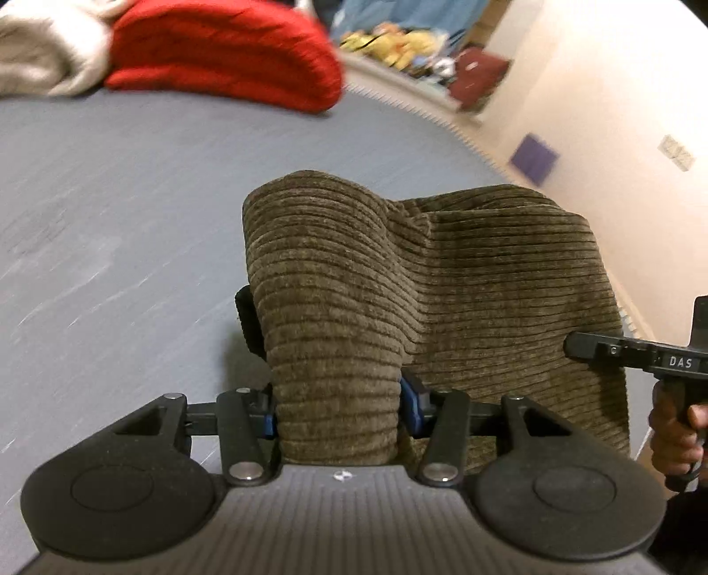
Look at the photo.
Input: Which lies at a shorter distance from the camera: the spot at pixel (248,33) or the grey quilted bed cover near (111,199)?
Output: the grey quilted bed cover near (111,199)
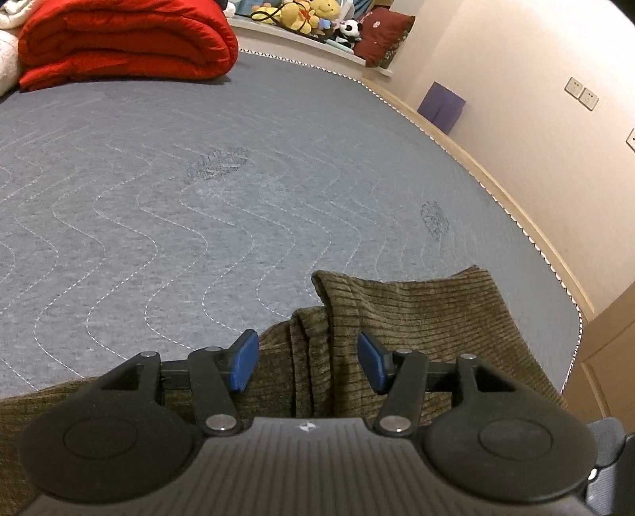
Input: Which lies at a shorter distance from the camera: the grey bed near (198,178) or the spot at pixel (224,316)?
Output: the spot at pixel (224,316)
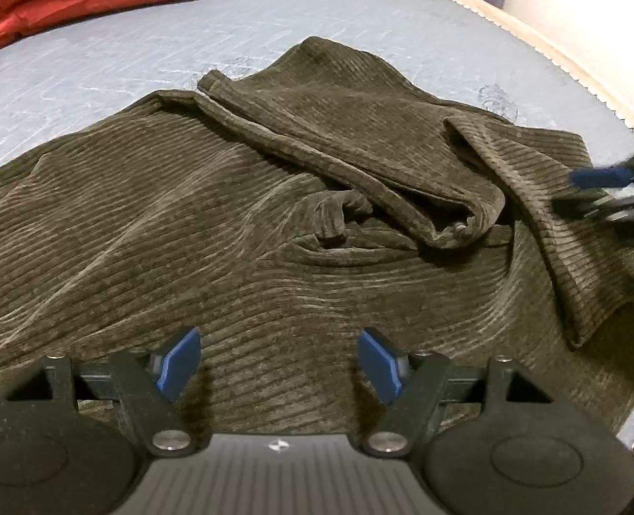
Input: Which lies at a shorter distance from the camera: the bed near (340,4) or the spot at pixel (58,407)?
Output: the spot at pixel (58,407)
